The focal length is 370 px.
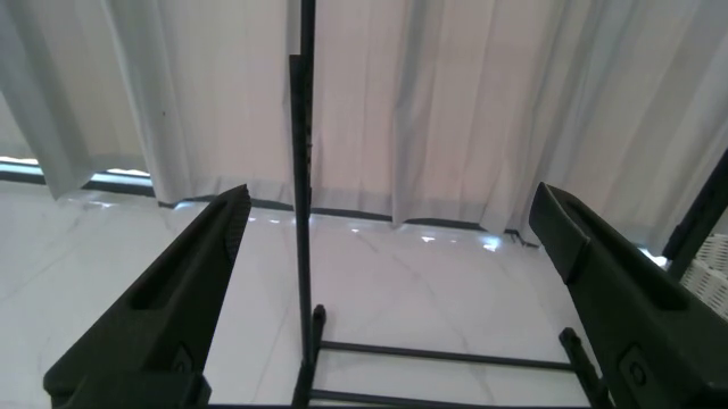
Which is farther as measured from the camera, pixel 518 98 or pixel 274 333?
pixel 518 98

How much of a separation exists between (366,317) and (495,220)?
70.6cm

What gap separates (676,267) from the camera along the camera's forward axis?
694mm

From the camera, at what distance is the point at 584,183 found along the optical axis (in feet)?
4.566

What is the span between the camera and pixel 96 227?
135.8cm

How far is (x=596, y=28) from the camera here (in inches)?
42.96

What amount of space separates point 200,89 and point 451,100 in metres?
0.922

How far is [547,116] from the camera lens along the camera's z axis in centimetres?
126.7

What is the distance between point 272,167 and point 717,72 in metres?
1.551

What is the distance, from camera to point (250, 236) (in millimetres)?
1382

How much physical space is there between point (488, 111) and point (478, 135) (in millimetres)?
95

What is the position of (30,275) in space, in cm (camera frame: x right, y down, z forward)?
(-103.6, 21.1, 113.5)

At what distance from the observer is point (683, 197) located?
1337 millimetres

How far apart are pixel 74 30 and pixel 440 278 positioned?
1.515 metres

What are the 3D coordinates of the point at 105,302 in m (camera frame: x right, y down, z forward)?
(-0.750, 0.278, 1.064)

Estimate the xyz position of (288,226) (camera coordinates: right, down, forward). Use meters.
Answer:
(-0.288, 0.074, 1.447)

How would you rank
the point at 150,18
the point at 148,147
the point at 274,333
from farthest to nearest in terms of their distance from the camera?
the point at 148,147, the point at 150,18, the point at 274,333

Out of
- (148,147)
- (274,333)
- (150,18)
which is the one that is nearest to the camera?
(274,333)

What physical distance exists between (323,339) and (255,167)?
0.805 metres

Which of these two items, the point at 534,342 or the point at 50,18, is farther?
the point at 50,18

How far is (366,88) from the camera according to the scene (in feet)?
4.313

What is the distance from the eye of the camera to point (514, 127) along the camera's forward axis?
1329 mm
